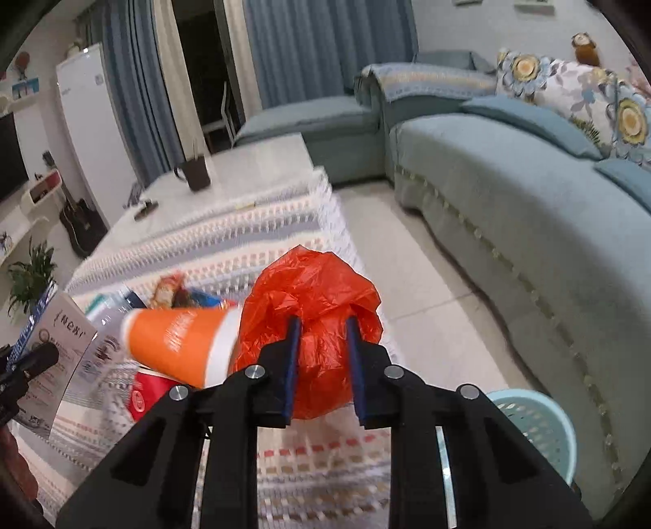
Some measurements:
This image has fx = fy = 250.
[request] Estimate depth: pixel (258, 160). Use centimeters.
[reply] Close to 73.1 cm.
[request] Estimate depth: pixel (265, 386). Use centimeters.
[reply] Close to 7.3 cm.
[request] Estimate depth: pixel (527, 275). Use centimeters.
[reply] Close to 43.6 cm.
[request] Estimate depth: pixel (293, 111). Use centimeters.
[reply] Close to 132.8 cm.
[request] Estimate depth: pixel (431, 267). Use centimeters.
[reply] Close to 81.3 cm.
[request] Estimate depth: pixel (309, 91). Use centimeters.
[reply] Close to 177.1 cm.
